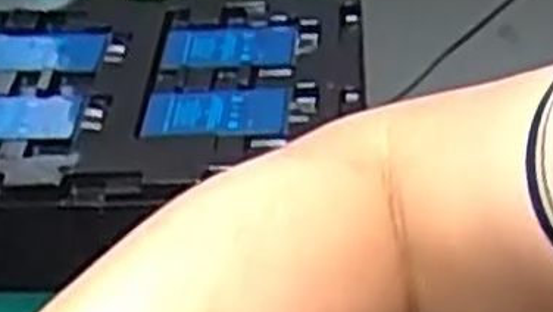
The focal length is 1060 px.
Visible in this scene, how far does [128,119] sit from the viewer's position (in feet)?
2.04

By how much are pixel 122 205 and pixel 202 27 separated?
0.571ft

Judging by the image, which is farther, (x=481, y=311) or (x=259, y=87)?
(x=259, y=87)

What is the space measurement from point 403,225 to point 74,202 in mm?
253

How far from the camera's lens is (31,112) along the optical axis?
63.9 cm

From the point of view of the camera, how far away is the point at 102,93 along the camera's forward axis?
0.65 m

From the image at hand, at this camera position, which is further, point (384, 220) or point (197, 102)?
point (197, 102)

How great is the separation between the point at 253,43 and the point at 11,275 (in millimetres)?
208

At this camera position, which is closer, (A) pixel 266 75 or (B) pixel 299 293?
(B) pixel 299 293

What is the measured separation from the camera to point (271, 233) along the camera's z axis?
356 mm

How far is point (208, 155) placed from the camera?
1.882ft

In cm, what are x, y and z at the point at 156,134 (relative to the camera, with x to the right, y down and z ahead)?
(-6.9, -1.3, 61.8)

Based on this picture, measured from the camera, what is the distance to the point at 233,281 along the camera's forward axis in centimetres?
34.3

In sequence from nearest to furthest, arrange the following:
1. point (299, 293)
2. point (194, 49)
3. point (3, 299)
point (299, 293)
point (3, 299)
point (194, 49)

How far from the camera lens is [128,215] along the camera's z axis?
575 mm

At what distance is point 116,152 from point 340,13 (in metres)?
0.19

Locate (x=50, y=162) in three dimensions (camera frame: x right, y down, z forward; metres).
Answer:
(-0.126, 0.003, 0.600)

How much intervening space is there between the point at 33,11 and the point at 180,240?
0.40m

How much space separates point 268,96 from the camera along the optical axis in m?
0.63

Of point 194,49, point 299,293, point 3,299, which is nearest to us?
point 299,293

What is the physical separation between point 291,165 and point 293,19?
0.34 meters

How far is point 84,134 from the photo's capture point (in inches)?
24.40

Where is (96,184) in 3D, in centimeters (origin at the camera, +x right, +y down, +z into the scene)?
(-9.7, 1.5, 57.7)
